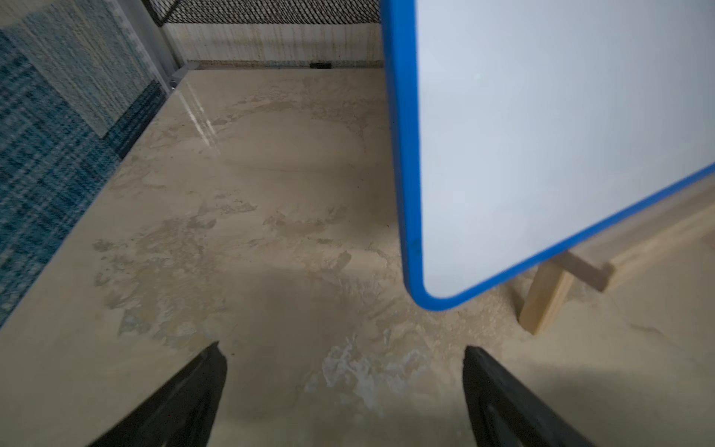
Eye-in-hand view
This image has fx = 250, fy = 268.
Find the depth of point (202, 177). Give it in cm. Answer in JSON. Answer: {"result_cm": 25.0}
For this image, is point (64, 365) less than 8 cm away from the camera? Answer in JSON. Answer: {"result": false}
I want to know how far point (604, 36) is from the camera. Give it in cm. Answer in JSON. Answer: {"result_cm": 7.0}
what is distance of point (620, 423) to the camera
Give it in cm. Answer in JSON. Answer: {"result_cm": 13.5}
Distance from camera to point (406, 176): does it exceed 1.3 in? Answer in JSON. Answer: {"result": true}
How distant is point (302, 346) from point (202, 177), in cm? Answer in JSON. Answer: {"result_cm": 18.6}
